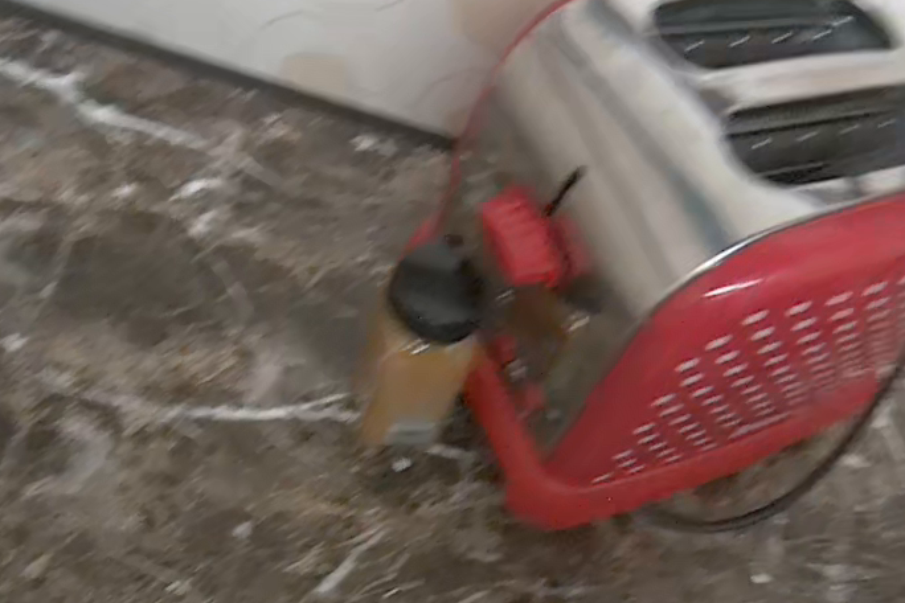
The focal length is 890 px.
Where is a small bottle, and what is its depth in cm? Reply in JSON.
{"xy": [420, 351], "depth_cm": 38.8}
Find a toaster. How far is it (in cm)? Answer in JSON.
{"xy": [703, 201], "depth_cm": 34.5}
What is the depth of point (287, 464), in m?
0.44
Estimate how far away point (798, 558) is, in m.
0.51
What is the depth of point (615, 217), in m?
0.36
